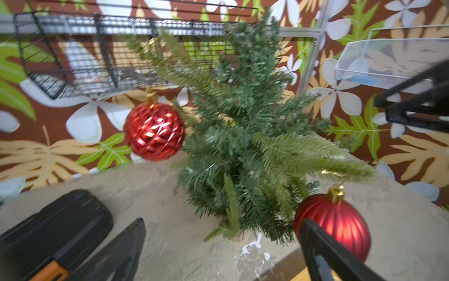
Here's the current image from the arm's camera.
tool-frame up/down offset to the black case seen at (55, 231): 203 millimeters down
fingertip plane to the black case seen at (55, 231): 137 millimeters
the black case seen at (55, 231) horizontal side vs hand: Left
